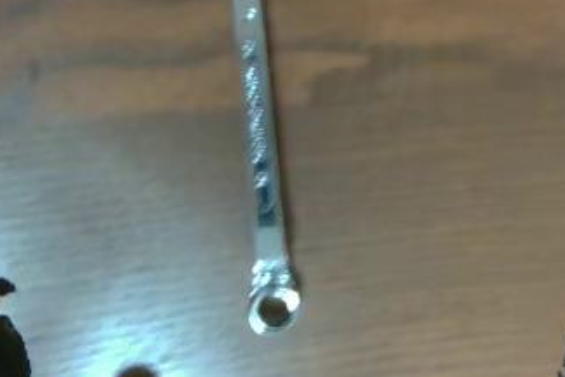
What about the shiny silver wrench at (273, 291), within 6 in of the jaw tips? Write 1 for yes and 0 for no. 1
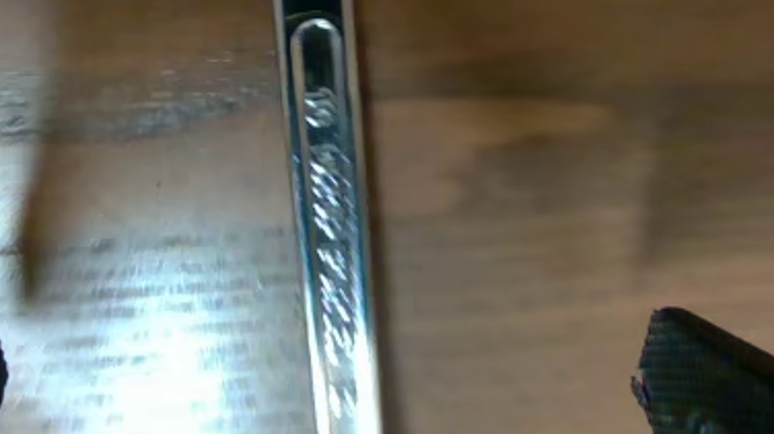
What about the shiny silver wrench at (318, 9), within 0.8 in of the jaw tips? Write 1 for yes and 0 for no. 0
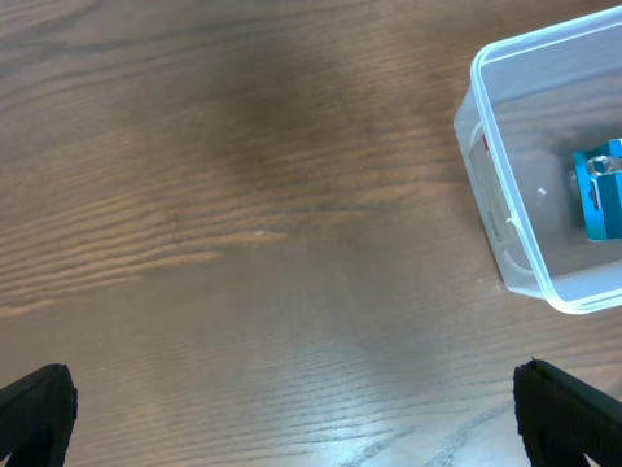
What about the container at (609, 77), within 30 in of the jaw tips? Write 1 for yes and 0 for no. 1
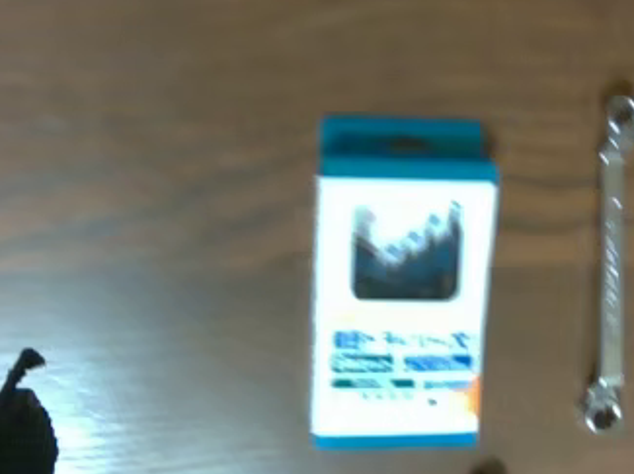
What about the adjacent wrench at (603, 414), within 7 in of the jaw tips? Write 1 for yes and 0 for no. 0
